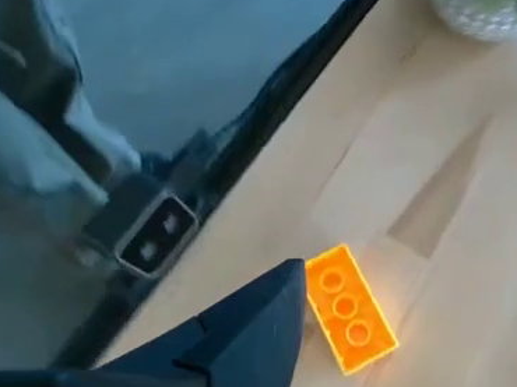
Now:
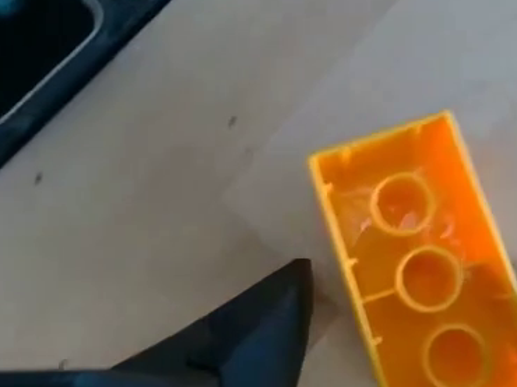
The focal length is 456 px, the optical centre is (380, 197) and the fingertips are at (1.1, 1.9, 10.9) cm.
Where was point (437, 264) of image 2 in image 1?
[347, 301]
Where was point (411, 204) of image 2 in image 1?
[335, 280]
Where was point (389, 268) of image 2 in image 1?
[330, 305]
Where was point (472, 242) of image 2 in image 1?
[359, 293]
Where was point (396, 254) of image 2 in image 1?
[332, 299]
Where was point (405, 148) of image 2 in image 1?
[331, 259]
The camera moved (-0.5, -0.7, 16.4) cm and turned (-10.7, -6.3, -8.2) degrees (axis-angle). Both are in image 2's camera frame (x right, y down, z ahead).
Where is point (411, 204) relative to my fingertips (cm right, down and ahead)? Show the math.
In image 1: (335, 280)
Lens distortion: small, but the point shifts too little to triangulate reliably
Depth by eye ≈ 9.4 cm
Right of the camera = (x - centre x) · depth / focal length = (411 - 380) · 9.4 / 456 = 0.6 cm
Down from the camera = (y - centre y) · depth / focal length = (204 - 197) · 9.4 / 456 = 0.1 cm
From the fingertips = (right, down, depth) - fingertips = (0.6, 0.1, 9.4) - (1.1, 1.9, 10.9) = (-0.5, -1.8, -1.5) cm
Is that point where the fingertips would close? no
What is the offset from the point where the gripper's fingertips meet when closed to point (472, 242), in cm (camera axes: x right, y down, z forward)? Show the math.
In image 1: (359, 293)
Lens distortion: small
Without the rotation = (359, 293) rotated by (10.7, 6.3, 8.2) degrees = (402, 206)
Disparity in x = 402 - 472 = -70 px
Pixels from centre = 402 - 380 = 22 px
Depth = (focal length · move right - pixels from centre · move ahead) / disparity = (456 · (-0.5) - 22 · 16.4) / (-70) = (-228 - 360.8) / (-70) = -588.8 / (-70) = 8.4 cm
Right of the camera = (x - centre x) · depth / focal length = (472 - 380) · 8.4 / 456 = 1.7 cm
Down from the camera = (y - centre y) · depth / focal length = (242 - 197) · 8.4 / 456 = 0.8 cm
From the fingertips = (right, down, depth) - fingertips = (1.7, 0.8, 8.4) - (1.1, 1.9, 10.9) = (0.6, -1.1, -2.5) cm
Is that point where the fingertips would close? no
